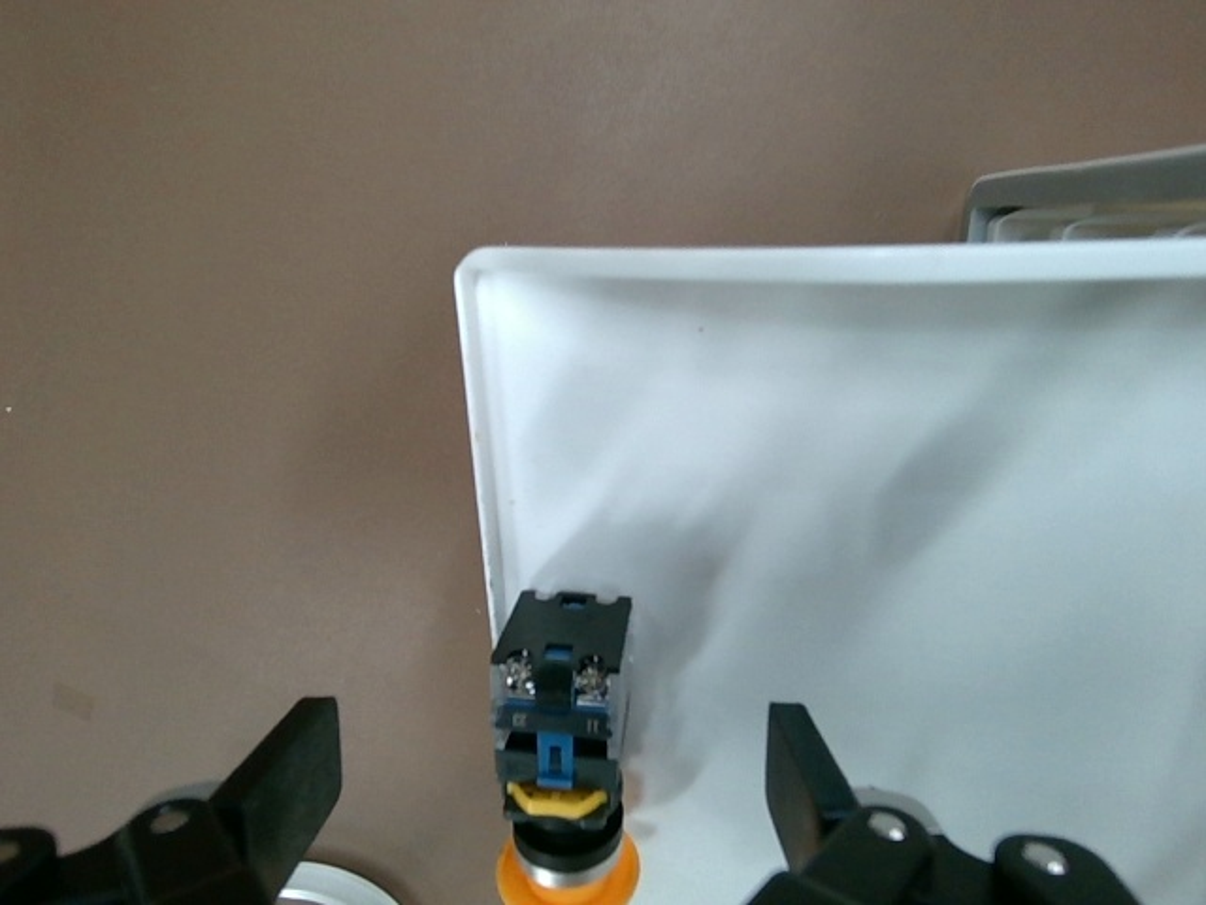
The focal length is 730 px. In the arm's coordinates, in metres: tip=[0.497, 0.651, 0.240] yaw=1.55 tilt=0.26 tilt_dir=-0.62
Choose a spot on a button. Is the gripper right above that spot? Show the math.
Button: pixel (558, 756)
Spot straight below the gripper: (568, 692)
Offset right in the picture ≈ -0.004 m
Offset up in the picture ≈ -0.020 m
Picture right, in the arm's axes = (cos(yaw), sin(yaw)) = (cos(1.55), sin(1.55)) = (0.021, 1.000)
Picture up, in the arm's axes = (-sin(yaw), cos(yaw)) = (-1.000, 0.021)
Move = offset right · picture right + offset up · picture up = -0.004 · (0.021, 1.000) + (-0.020) · (-1.000, 0.021) = (0.020, -0.004) m
Target = tip + move = (0.497, 0.651) + (0.020, -0.004) = (0.517, 0.647) m
Distance to move = √(0.020² + (-0.004)²) = 0.02040 m
Lined up (within 0.02 m)? 0.02040 ≥ 0.02, so no
